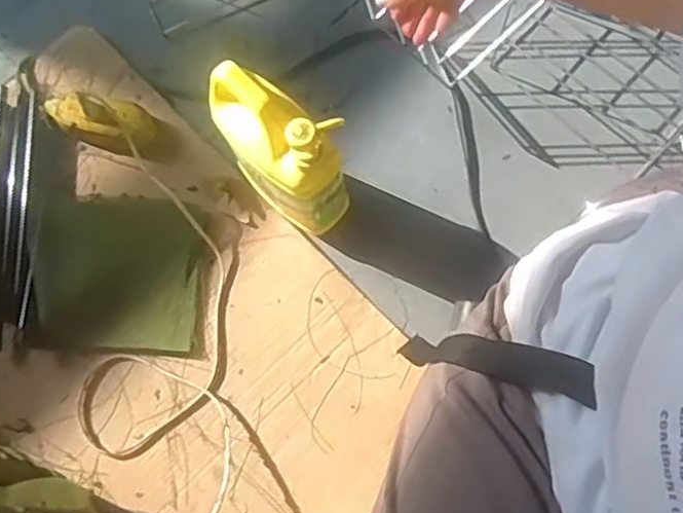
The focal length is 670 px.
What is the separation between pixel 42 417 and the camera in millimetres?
788

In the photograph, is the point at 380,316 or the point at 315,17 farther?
the point at 315,17

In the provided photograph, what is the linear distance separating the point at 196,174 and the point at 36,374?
30.0cm

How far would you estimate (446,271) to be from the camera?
837mm

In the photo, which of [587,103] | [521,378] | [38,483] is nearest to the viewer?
[521,378]

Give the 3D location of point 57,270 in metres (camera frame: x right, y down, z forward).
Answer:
(-0.331, 0.017, 0.808)

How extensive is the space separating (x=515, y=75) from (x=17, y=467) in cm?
76.9

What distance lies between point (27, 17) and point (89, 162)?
0.24 meters

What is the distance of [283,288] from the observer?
32.43 inches

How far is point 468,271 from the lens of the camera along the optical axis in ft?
2.74

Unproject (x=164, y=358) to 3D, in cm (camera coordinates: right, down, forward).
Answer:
(-20.6, 11.9, 80.1)

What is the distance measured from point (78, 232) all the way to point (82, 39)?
0.907 ft

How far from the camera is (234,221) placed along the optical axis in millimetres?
848

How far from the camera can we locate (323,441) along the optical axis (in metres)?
0.77

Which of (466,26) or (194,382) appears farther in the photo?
(466,26)

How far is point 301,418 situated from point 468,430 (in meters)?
0.41

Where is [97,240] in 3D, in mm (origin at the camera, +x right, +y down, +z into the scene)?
(-292, -20, 827)

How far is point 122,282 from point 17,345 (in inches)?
5.34

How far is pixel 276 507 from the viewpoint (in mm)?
749

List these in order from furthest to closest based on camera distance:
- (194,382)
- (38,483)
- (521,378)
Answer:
1. (194,382)
2. (38,483)
3. (521,378)

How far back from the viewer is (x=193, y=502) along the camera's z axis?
2.467 feet

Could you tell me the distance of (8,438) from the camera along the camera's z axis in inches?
30.80
